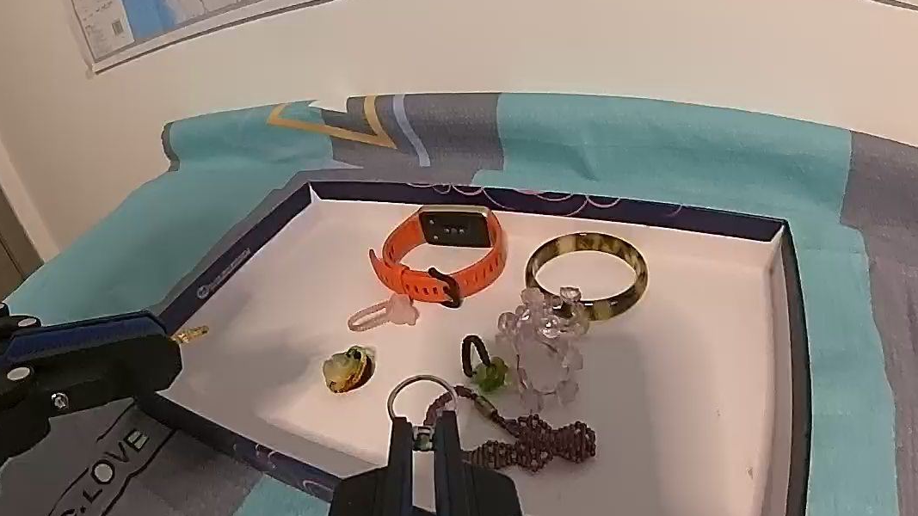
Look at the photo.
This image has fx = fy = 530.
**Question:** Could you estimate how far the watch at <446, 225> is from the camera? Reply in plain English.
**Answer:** The camera is 29.5 centimeters from the watch at <446, 225>.

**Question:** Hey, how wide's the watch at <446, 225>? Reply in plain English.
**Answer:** Approximately 6.9 centimeters.

